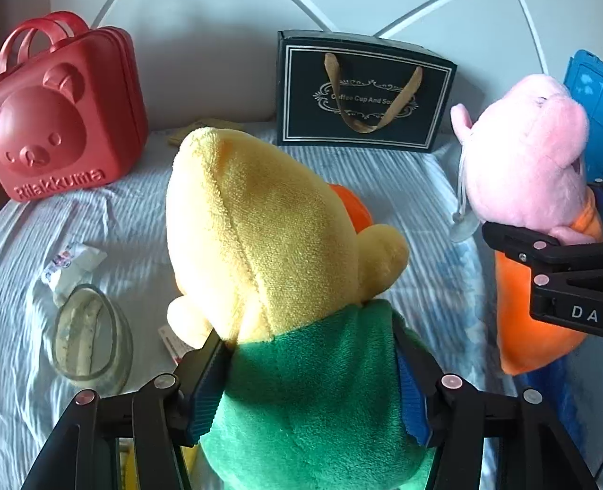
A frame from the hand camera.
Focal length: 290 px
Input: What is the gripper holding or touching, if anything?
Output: The gripper's jaws are on either side of the yellow and green plush toy, appearing to grip it.
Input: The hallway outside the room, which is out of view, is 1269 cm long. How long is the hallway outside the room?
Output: The hallway is 1269 cm long.
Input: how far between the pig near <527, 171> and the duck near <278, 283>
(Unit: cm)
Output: 12.7 cm
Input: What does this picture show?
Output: A black gripper is around a yellow and green plush toy on a striped cloth, with a pink and orange plush, a red case, a dark box with a ribbon handle and a clear glass container nearby.
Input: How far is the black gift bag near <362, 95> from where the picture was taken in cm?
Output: 39.7 cm
